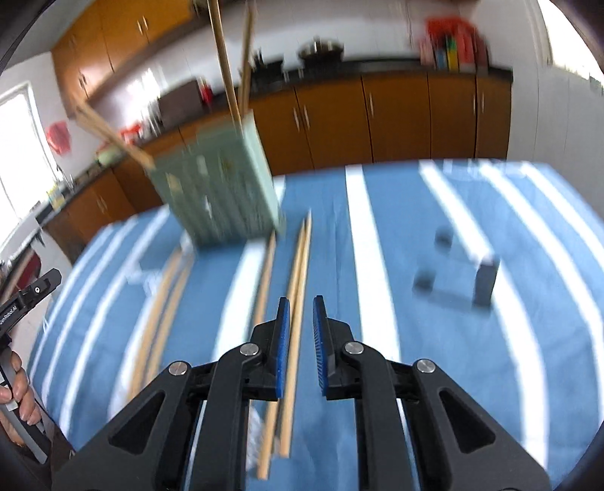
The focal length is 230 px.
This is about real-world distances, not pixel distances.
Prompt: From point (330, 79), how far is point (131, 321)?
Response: about 134 cm

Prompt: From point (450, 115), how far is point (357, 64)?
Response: about 80 cm

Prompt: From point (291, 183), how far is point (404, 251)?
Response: about 23 cm

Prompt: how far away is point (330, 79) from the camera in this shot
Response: about 103 cm

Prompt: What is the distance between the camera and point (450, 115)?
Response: about 108 cm

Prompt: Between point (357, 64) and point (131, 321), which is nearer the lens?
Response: point (131, 321)

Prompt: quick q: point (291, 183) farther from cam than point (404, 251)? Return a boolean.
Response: true

